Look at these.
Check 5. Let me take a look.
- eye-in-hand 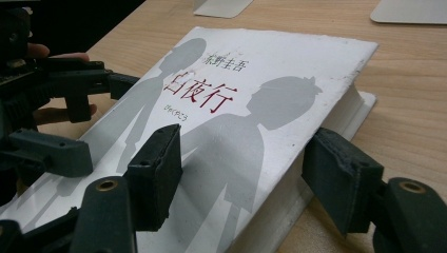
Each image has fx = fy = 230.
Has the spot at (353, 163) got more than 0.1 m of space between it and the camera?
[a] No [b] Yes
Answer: [a] No
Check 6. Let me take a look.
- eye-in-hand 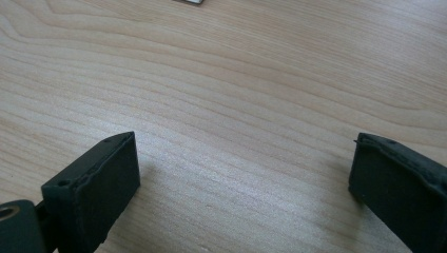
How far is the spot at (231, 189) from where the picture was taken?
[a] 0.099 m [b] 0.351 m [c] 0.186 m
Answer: [a] 0.099 m
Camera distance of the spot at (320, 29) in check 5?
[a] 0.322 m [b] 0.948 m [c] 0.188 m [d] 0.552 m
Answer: [c] 0.188 m
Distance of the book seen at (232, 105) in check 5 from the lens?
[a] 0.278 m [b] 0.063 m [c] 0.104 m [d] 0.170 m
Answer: [c] 0.104 m
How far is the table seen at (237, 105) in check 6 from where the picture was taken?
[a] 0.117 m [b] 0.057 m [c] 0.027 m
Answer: [a] 0.117 m
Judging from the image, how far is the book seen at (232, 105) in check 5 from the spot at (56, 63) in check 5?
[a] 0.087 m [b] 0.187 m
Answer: [b] 0.187 m
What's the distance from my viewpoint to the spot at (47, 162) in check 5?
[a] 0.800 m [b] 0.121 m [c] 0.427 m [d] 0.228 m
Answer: [b] 0.121 m
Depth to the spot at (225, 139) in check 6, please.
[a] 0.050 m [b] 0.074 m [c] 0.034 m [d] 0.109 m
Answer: [d] 0.109 m
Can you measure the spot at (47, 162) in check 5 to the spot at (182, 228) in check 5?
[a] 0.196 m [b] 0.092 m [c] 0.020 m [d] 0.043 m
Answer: [b] 0.092 m
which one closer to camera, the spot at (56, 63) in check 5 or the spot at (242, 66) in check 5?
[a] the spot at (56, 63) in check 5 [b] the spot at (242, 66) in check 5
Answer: [b] the spot at (242, 66) in check 5
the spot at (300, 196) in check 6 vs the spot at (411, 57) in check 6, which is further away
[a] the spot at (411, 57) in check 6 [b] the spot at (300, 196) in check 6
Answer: [a] the spot at (411, 57) in check 6
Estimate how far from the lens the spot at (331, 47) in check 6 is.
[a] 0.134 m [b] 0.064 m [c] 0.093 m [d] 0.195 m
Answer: [a] 0.134 m
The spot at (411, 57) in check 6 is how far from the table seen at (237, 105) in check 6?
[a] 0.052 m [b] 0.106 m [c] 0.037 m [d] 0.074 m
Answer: [b] 0.106 m
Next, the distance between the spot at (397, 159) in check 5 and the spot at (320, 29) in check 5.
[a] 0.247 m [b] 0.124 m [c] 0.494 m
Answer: [b] 0.124 m
